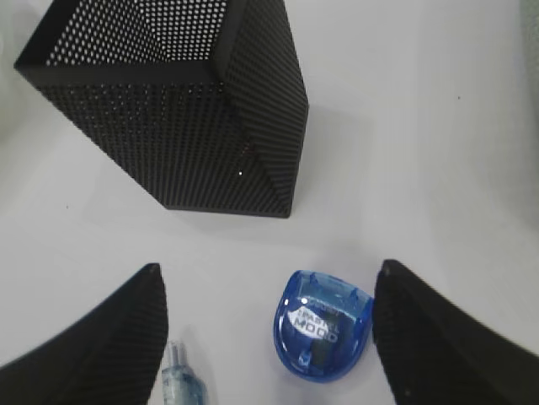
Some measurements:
For the gripper to line up with the blue pencil sharpener, what vertical move in the tool frame is needed? Answer: Down by 48 mm.
How far must the end effector move forward until its tips are level with the blue pencil sharpener? Answer: Approx. 24 mm.
Sideways adjustment for the blue pencil sharpener? Answer: Right by 23 mm.
